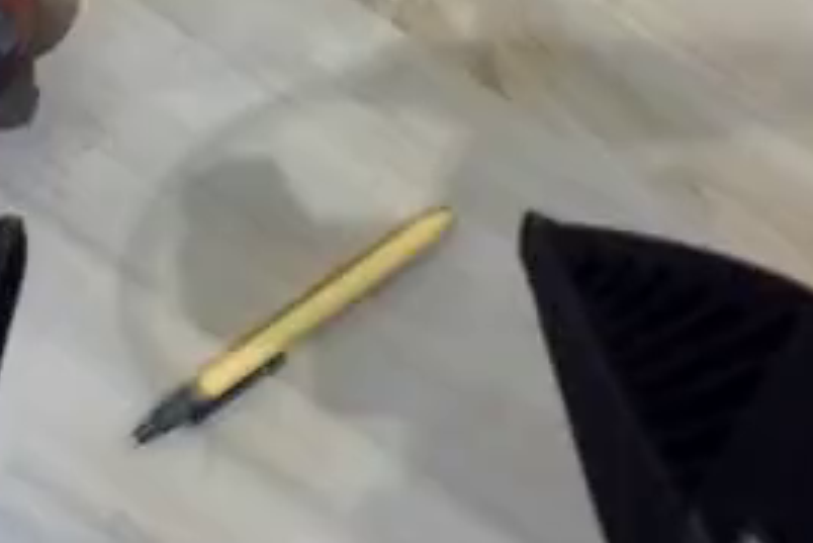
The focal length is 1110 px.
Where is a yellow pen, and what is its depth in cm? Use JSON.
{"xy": [250, 362], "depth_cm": 42.4}
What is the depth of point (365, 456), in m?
0.432
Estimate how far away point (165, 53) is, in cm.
42.4
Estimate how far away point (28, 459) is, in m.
0.439
